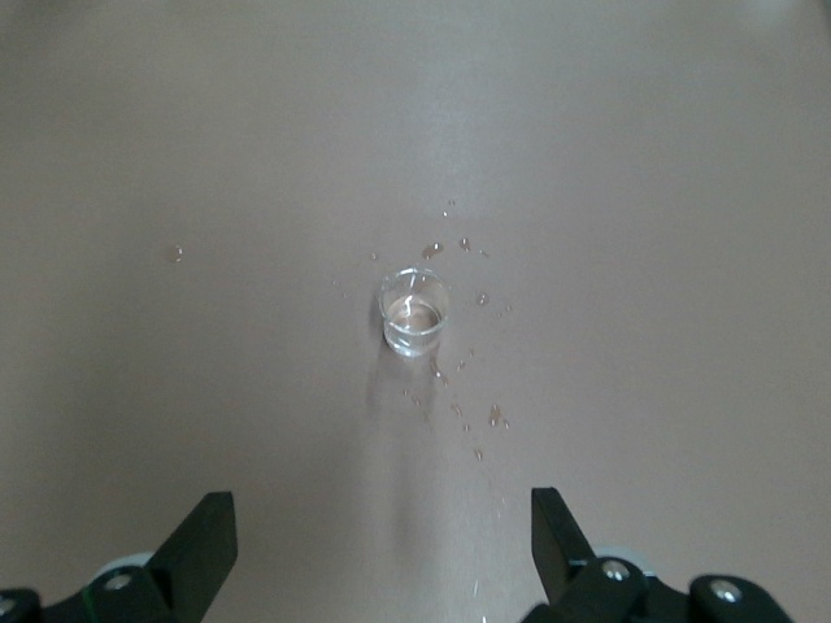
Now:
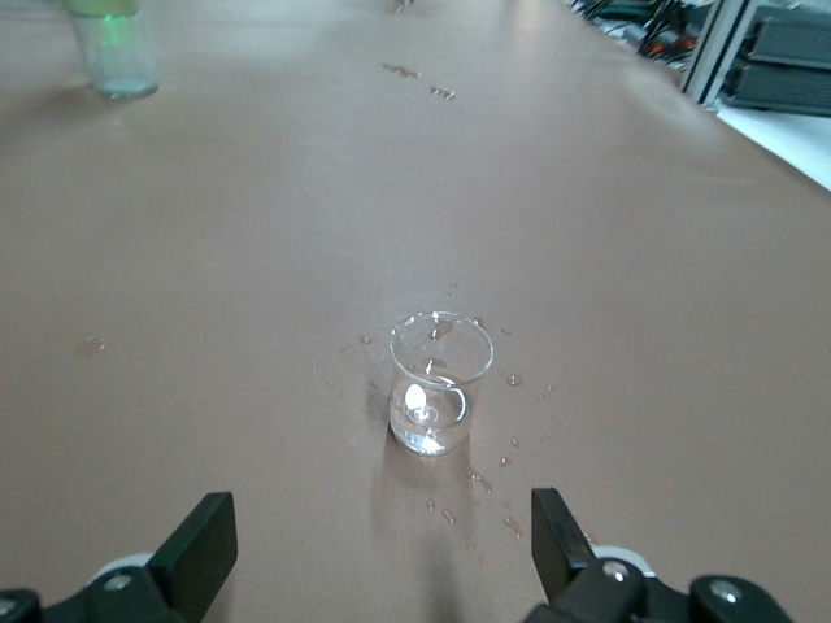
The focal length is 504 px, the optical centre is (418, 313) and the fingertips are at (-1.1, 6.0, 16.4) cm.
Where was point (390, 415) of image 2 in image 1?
[384, 328]
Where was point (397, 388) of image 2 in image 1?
[390, 310]
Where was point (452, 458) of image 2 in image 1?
[424, 360]
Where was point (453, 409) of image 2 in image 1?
[430, 323]
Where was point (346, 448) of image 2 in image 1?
[351, 350]
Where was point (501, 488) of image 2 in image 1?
[455, 383]
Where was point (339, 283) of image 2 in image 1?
[357, 198]
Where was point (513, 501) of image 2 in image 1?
[461, 395]
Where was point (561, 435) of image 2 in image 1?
[507, 348]
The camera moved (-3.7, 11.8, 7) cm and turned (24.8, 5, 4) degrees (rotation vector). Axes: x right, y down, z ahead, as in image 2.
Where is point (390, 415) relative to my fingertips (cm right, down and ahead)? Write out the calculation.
Match in image 1: (384, 328)
Lens distortion: small
Corrected for the turn = (384, 328) rotated by (-24.8, -5, -4) degrees = (342, 570)
Shift in y = 570 - 415 = 155 px
Pixels from centre = 570 - 313 = 257 px
Depth = (focal length × move down - pixels from centre × move ahead) / shift = (504 × 11.8 - 257 × 7) / 155 = (5947.2 - 1799) / 155 = 4148.2 / 155 = 26.8 cm
Right of the camera = (x - centre x) × depth / focal length = (390 - 418) × 26.8 / 504 = -1.5 cm
Down from the camera = (y - centre y) × depth / focal length = (415 - 313) × 26.8 / 504 = 5.4 cm
From the fingertips = (right, down, depth) - fingertips = (-1.5, 5.4, 26.8) - (-1.1, 6.0, 16.4) = (-0.4, -0.6, 10.4) cm
Is that point where the fingertips would close? no
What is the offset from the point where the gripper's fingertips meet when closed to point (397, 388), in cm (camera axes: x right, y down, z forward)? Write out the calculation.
Match in image 1: (390, 310)
Lens distortion: small
Corrected for the turn = (390, 310) rotated by (-24.8, -5, -4) degrees = (348, 547)
Shift in y = 547 - 388 = 159 px
Pixels from centre = 547 - 313 = 234 px
Depth = (focal length × move down - pixels from centre × move ahead) / shift = (504 × 11.8 - 234 × 7) / 159 = (5947.2 - 1638) / 159 = 4309.2 / 159 = 27.1 cm
Right of the camera = (x - centre x) × depth / focal length = (397 - 418) × 27.1 / 504 = -1.1 cm
Down from the camera = (y - centre y) × depth / focal length = (388 - 313) × 27.1 / 504 = 4.0 cm
From the fingertips = (right, down, depth) - fingertips = (-1.1, 4.0, 27.1) - (-1.1, 6.0, 16.4) = (0.0, -2.0, 10.7) cm
Is that point where the fingertips would close? no
